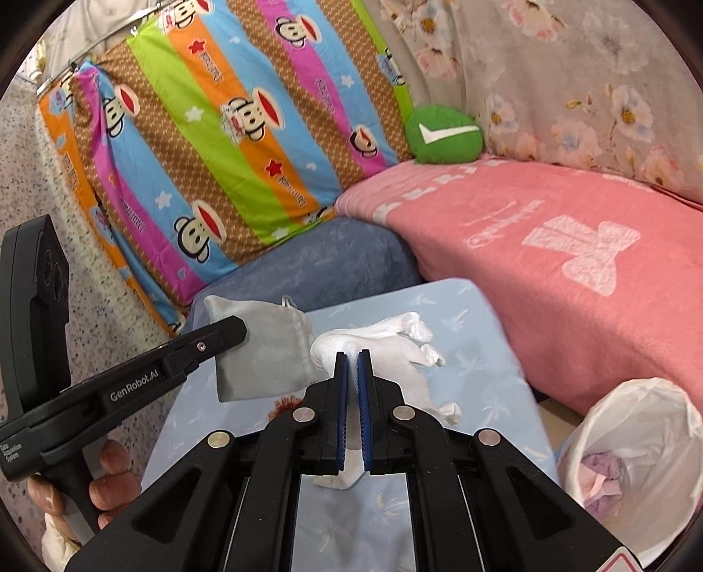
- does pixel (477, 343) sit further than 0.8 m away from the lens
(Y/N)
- N
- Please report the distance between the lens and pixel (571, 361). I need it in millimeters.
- 338 mm
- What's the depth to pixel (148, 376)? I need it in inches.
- 3.4 in
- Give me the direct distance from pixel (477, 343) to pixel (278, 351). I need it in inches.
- 12.2 in
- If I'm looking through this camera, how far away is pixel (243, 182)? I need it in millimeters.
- 850 mm
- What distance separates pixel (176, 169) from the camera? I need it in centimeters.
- 71.4 cm
